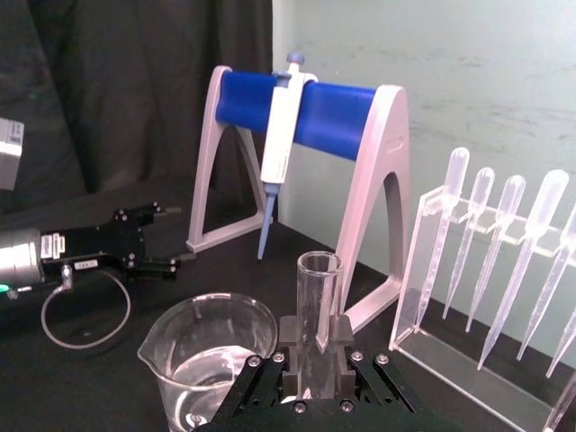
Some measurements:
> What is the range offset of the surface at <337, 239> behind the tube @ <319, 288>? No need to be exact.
Along the viewing axis, the surface at <337, 239> lies beyond the tube @ <319, 288> by 86 centimetres.
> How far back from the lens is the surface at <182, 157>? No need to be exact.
The surface at <182, 157> is at a depth of 85 centimetres.
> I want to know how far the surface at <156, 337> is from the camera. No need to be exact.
The camera sees the surface at <156, 337> at a depth of 26 centimetres.
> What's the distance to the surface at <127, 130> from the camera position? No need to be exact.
The camera's distance to the surface at <127, 130> comes out to 76 centimetres.
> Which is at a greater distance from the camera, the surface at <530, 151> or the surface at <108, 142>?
From the camera's viewpoint, the farther of the surface at <530, 151> and the surface at <108, 142> is the surface at <108, 142>.
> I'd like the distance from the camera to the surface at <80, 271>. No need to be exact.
In camera coordinates, the surface at <80, 271> has a depth of 37 centimetres.
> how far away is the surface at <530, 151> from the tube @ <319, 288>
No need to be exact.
The distance separating the tube @ <319, 288> and the surface at <530, 151> is roughly 62 centimetres.
